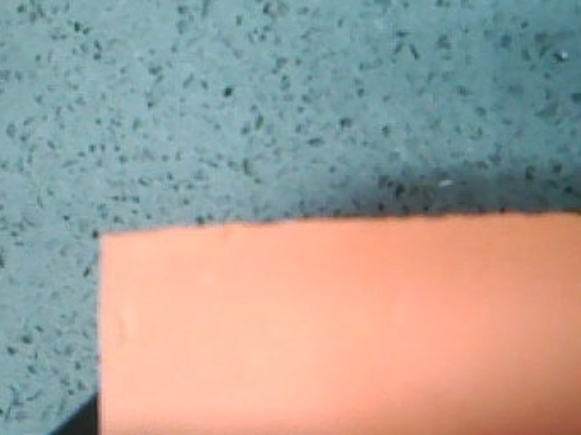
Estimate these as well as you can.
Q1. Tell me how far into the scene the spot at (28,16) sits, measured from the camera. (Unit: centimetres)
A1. approx. 19.3 cm

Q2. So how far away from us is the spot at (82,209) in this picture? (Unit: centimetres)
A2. approx. 18.2 cm

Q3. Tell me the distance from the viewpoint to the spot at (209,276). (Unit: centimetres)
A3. approx. 10.5 cm

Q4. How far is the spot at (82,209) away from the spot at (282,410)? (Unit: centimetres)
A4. approx. 9.6 cm

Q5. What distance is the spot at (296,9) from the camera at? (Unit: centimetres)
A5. approx. 17.8 cm

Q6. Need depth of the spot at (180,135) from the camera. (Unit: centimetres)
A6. approx. 17.9 cm

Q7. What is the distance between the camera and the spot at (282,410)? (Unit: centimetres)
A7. approx. 9.9 cm

